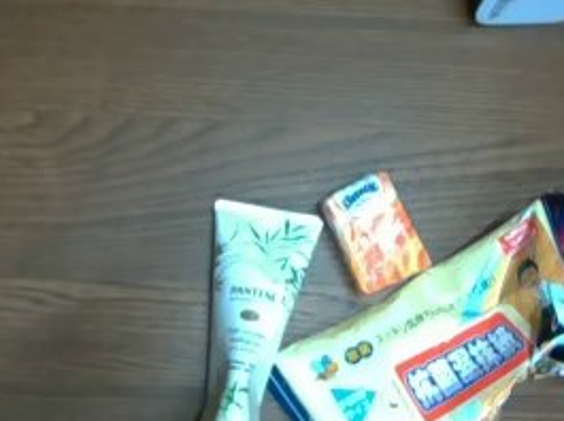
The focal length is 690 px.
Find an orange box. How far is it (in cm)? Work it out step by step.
Position in the image: (365, 211)
Edge pixels: (350, 186), (398, 281)
Size in the image = √((398 − 350)² + (281 − 186)²) = 106 px
True size ≈ 7.4 cm
Depth = focal length × true size / size in the image = 690 × 7.4 / 106 = 48.2 cm
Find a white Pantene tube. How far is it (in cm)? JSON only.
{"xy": [264, 239], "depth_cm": 48.5}
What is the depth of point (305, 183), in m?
0.514
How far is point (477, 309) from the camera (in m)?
0.466
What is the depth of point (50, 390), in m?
0.472
